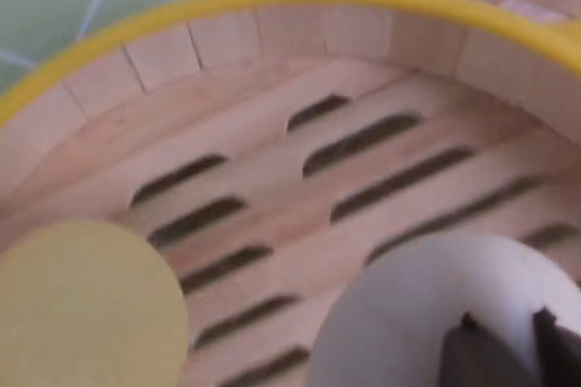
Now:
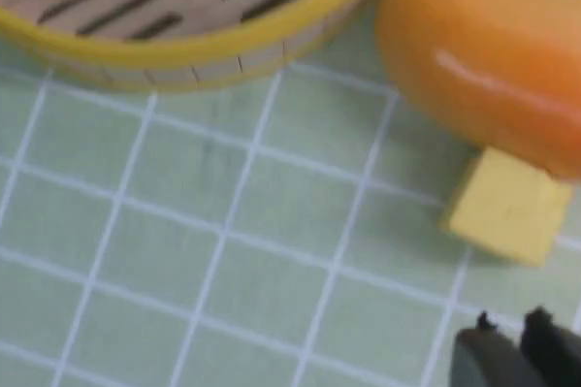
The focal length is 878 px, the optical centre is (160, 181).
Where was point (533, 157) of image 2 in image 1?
out of view
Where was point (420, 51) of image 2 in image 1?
out of view
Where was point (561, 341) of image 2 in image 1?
on the gripper
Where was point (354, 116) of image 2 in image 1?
out of view
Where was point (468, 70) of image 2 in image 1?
out of view
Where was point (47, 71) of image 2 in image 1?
out of view
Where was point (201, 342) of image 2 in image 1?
out of view
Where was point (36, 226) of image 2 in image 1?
out of view
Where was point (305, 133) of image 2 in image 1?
out of view
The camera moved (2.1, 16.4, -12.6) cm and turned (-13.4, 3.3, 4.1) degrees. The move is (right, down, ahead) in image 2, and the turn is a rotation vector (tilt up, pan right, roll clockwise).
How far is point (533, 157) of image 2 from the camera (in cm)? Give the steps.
Match in image 1: out of view, so can't triangulate
Depth by eye ≈ 31.7 cm
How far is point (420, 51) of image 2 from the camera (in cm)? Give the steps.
Match in image 1: out of view, so can't triangulate
Depth by eye ≈ 32.2 cm
